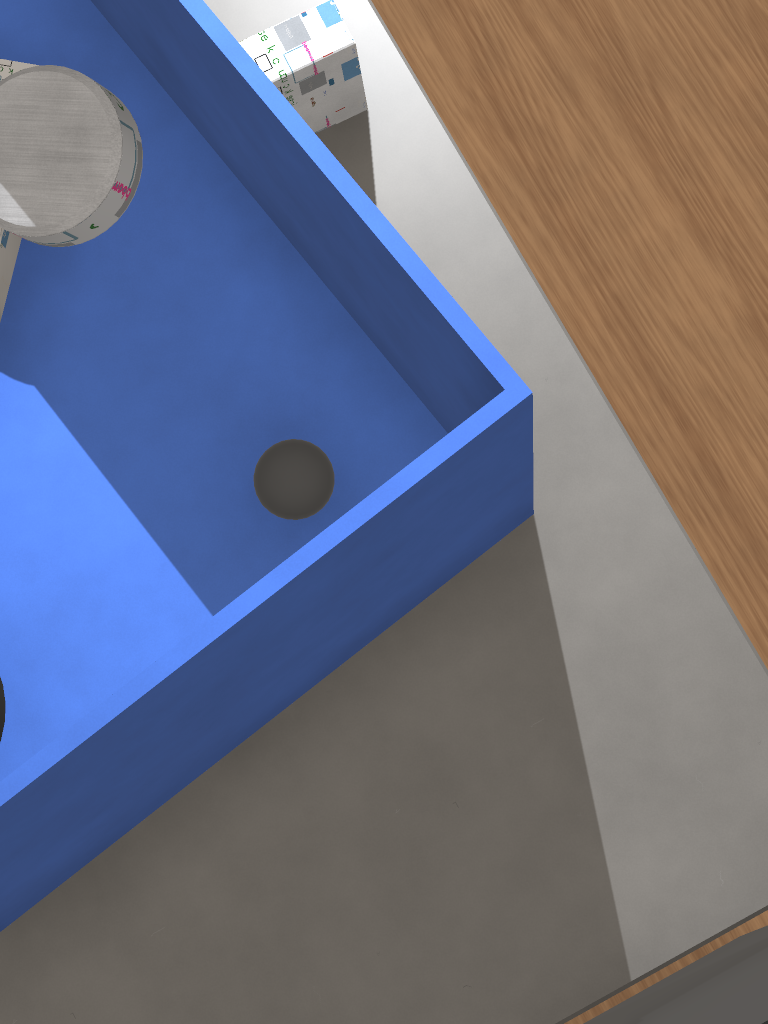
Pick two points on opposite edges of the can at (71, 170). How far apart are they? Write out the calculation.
Real size: about 8.5 cm
Endpoints: (71, 69), (71, 245)
Size in the image = 245 - 69 = 176 px
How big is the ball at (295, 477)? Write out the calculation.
Real size: about 3.9 cm
Endpoints: (265, 507), (322, 451)
Size in the image = sqrt((322 - 265)^2 + (507 - 451)^2) = 80 px
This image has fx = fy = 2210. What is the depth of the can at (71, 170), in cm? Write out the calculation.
Distance = focal length * real size / size in the image = 2210 * 8.5 / 176 = 106.7 cm
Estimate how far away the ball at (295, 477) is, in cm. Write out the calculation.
Distance = focal length * real size / size in the image = 2210 * 3.9 / 80 = 107.7 cm
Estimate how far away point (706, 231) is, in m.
2.087
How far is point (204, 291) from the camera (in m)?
1.135
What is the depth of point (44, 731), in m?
1.089
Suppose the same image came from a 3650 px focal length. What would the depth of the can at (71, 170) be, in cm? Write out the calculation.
Distance = focal length * real size / size in the image = 3650 * 8.5 / 176 = 176.3 cm
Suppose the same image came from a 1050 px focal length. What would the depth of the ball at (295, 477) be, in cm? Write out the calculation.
Distance = focal length * real size / size in the image = 1050 * 3.9 / 80 = 51.2 cm
